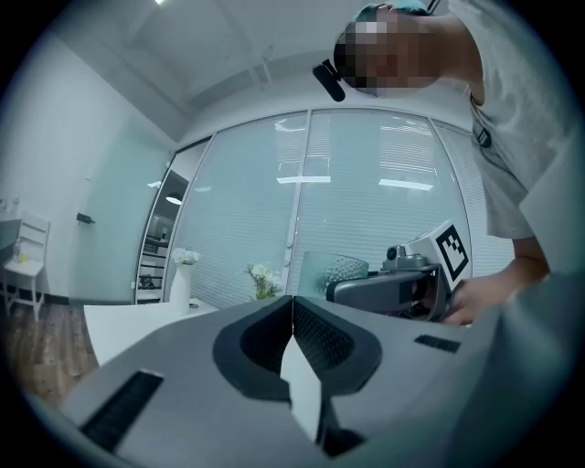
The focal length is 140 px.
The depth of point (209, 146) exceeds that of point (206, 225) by 31.1 cm.
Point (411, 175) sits 65.2 cm from the camera.
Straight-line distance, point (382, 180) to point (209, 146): 167.3 cm.
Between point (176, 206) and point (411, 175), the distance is 288.0 cm.
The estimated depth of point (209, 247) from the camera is 87.7 cm.
